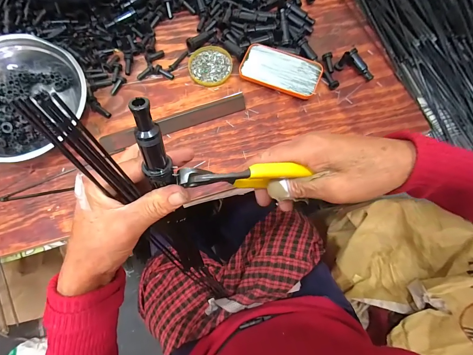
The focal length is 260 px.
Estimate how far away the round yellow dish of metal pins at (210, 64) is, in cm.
51.3
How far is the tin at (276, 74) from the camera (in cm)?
49.1
